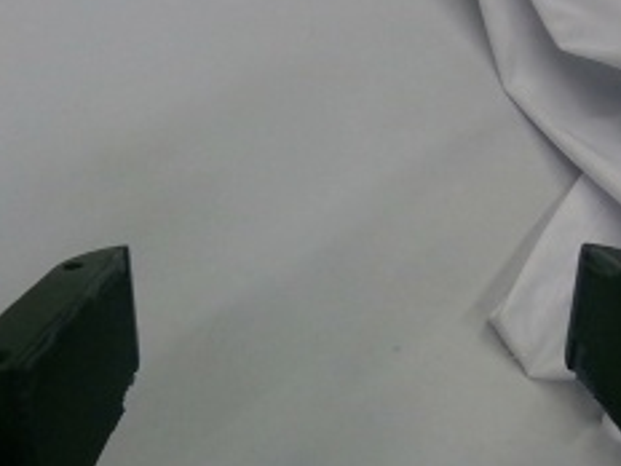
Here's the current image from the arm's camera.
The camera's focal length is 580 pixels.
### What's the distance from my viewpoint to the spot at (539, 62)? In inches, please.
roughly 9.7 in

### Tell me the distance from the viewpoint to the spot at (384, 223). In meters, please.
roughly 0.203 m

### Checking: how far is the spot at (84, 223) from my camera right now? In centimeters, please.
roughly 18.9 cm

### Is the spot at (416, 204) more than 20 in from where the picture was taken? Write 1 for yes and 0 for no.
0

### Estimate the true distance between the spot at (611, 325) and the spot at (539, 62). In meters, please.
roughly 0.188 m

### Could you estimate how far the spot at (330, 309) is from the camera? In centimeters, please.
roughly 18.6 cm

